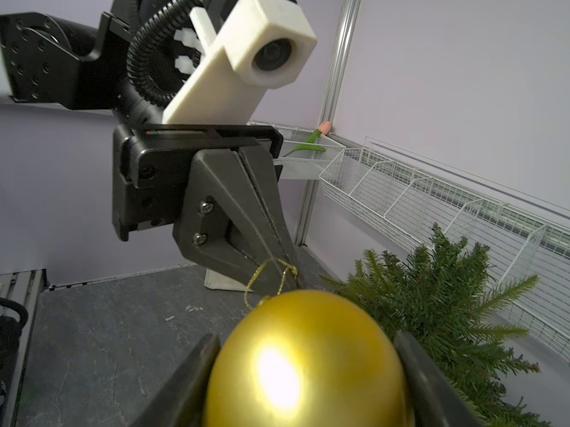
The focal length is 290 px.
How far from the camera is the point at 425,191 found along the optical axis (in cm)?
66.2

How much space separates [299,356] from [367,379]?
0.017 m

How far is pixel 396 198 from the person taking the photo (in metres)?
0.733

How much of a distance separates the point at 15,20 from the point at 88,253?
0.686 meters

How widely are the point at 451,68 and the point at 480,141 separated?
0.562 ft

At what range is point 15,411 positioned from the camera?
47.6 centimetres

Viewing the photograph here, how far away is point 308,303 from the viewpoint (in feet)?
0.276

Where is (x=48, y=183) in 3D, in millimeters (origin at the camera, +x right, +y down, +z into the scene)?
(-510, -63, 653)

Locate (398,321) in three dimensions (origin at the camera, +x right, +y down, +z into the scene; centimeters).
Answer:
(13.1, 11.4, 32.9)

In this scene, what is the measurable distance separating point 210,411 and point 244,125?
137mm

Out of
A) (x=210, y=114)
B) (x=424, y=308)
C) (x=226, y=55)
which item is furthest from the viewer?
(x=424, y=308)

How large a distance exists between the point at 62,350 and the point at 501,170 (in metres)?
0.884

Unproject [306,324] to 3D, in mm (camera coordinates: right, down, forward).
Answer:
(6, 27, 79)

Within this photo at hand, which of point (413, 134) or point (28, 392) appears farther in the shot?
point (413, 134)

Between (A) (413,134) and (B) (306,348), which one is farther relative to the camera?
(A) (413,134)

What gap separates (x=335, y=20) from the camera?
84.3 cm

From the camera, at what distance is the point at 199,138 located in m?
0.145

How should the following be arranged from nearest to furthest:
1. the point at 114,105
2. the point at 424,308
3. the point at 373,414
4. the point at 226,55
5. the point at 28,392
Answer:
the point at 373,414, the point at 226,55, the point at 114,105, the point at 424,308, the point at 28,392

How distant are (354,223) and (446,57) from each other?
46.9 centimetres

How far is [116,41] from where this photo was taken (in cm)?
18.1

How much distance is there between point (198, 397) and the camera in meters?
0.081

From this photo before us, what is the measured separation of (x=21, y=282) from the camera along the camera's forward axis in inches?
26.82

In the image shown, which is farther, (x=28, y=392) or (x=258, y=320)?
(x=28, y=392)
